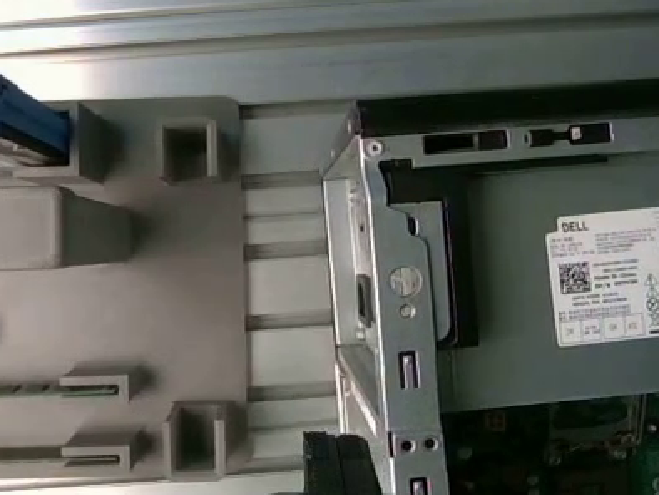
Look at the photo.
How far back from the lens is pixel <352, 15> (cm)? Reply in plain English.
From the lens, pixel <352, 15> is about 37.6 centimetres away.
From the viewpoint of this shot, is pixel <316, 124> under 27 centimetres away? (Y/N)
N
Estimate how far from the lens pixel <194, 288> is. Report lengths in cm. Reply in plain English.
The z-distance from the camera to pixel <194, 288> is 36.6 centimetres.
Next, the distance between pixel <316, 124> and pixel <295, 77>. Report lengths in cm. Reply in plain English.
A string stretched from pixel <316, 124> to pixel <295, 77> would measure 3.0 centimetres.
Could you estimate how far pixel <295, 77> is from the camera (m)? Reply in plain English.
Relative to the camera, pixel <295, 77> sits at a depth of 0.374 metres.
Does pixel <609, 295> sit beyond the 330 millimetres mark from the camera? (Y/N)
N
